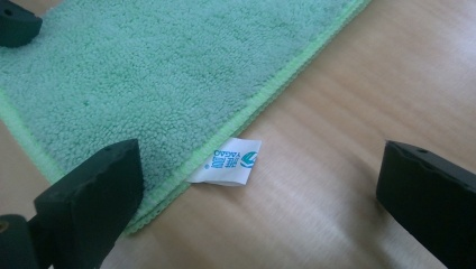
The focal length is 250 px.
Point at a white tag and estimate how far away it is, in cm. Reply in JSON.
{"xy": [225, 169], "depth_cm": 9.7}
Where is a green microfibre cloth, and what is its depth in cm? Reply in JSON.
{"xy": [159, 71], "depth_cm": 10.6}
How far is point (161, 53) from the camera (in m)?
0.110
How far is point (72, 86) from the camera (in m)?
0.103
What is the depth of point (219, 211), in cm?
9.4
